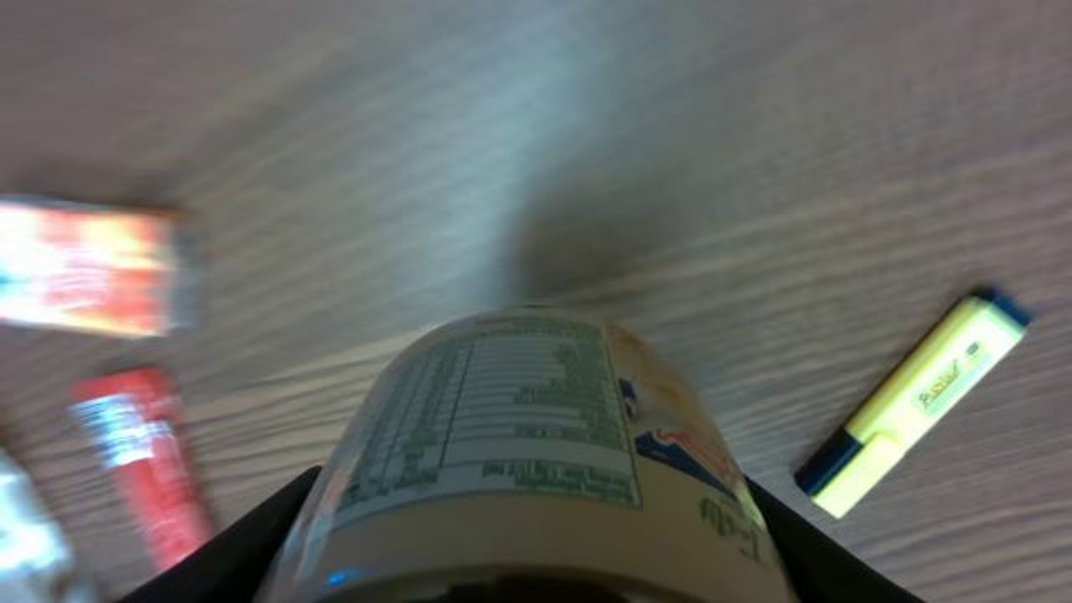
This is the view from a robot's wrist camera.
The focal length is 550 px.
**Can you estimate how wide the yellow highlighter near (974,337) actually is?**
2.4 cm.

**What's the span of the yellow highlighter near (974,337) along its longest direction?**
11.4 cm.

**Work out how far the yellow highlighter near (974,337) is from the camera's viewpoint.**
21.9 cm.

